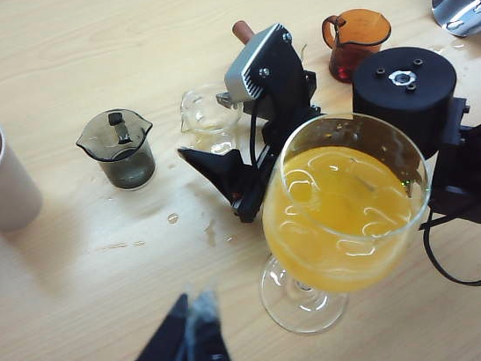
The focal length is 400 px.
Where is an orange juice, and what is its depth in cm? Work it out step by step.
Position in the image: (327, 226)
Edges: (265, 198), (405, 238)
Size in the image = √((405 - 265)² + (238 - 198)²) = 146 px
Physical size ≈ 7.0 cm
Distance = focal length · physical size / size in the image = 400 · 7.0 / 146 = 19.2 cm
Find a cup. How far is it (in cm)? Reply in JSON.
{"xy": [360, 30], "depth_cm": 43.5}
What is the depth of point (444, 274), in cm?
34.1
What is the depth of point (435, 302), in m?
0.332
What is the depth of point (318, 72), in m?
0.477
